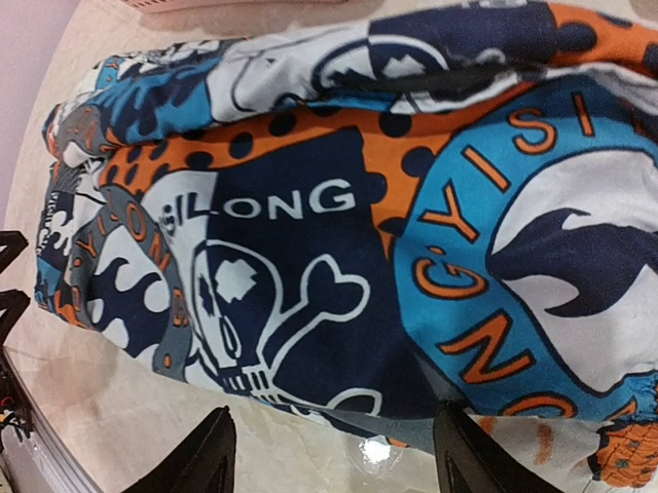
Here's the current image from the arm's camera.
The patterned garment at x=351, y=226 is located 64 millimetres from the end effector's fingertips.
